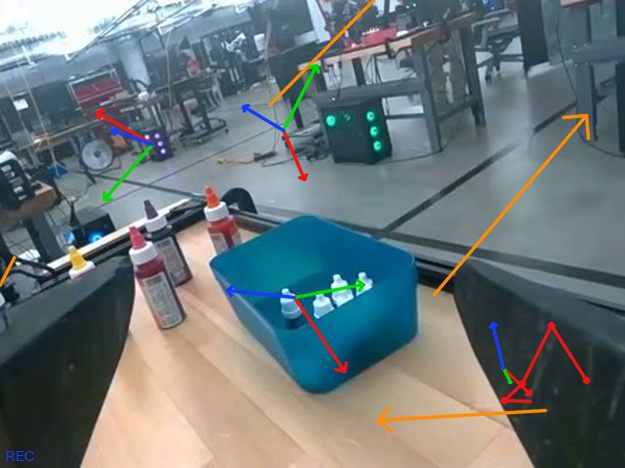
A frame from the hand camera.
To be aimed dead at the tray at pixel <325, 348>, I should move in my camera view down.
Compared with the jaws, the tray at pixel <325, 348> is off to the right.
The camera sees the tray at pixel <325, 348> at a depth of 330 mm.
